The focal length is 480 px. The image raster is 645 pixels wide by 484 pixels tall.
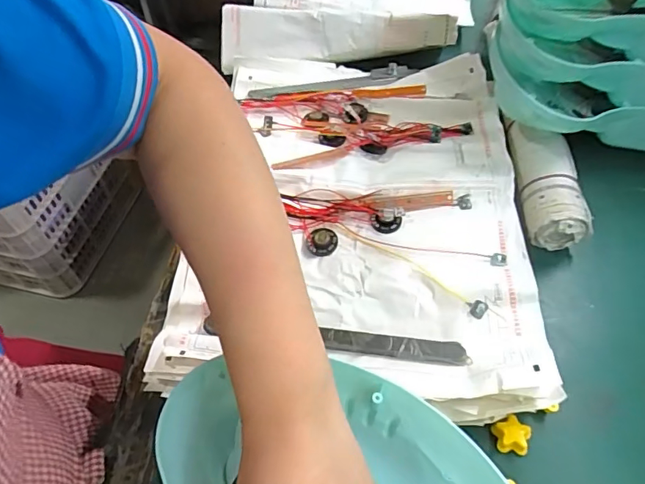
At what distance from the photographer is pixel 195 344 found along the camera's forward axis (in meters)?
0.367

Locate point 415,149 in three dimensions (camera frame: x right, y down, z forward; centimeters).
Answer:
(9.3, -9.2, 47.6)

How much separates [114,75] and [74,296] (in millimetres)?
1093

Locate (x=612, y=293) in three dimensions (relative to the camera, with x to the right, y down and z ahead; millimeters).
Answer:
(254, 45, 420)

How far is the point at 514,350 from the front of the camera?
357 mm

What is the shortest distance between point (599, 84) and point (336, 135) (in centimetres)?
24.5

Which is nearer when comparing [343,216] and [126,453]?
[126,453]

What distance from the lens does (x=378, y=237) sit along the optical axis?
42.5cm

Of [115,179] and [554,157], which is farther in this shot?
[115,179]

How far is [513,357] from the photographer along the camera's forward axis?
0.351m

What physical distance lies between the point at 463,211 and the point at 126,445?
13.10 inches

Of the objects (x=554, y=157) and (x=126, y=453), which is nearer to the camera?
(x=126, y=453)

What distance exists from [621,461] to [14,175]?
16.66 inches

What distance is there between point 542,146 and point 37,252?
1021 mm

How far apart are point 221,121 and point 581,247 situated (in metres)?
0.353

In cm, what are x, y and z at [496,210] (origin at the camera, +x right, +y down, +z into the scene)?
(15.6, -2.8, 42.9)

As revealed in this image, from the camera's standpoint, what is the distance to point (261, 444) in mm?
227

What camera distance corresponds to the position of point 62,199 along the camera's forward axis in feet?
3.491

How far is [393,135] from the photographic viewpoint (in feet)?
1.568

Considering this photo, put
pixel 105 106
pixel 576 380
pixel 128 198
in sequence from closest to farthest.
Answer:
1. pixel 105 106
2. pixel 576 380
3. pixel 128 198

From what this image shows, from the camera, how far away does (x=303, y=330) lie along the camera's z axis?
25.0cm

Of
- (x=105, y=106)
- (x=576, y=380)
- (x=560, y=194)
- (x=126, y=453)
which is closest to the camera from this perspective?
(x=105, y=106)

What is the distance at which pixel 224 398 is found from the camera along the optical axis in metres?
0.298
